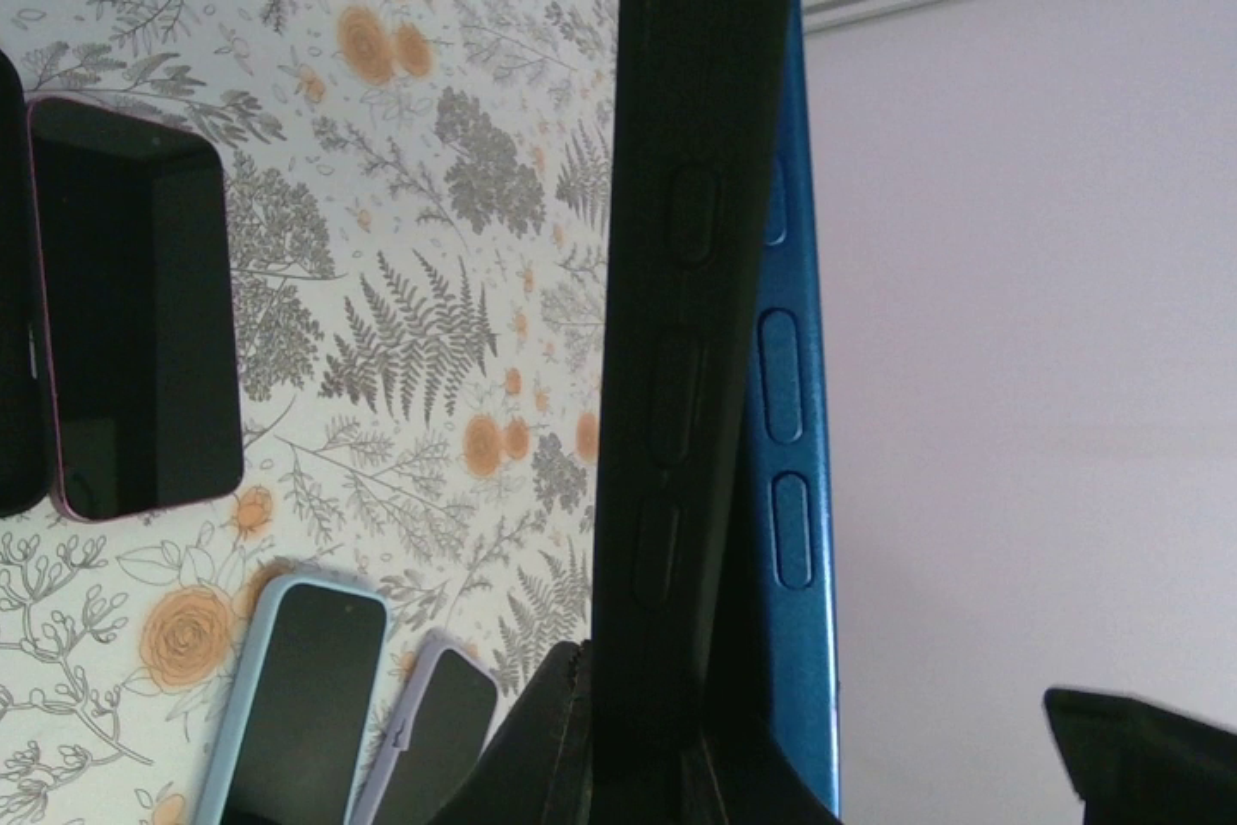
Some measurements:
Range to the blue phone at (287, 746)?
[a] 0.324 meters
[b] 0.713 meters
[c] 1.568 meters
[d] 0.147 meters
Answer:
[a] 0.324 meters
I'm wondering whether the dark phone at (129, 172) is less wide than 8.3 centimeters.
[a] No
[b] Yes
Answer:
[b] Yes
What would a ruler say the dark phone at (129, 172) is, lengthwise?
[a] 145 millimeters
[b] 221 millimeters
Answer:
[a] 145 millimeters
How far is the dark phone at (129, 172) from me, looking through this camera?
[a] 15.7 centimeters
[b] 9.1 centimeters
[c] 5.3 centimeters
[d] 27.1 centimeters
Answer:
[d] 27.1 centimeters
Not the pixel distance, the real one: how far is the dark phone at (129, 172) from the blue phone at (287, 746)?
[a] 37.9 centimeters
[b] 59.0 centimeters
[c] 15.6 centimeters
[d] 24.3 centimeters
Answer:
[d] 24.3 centimeters
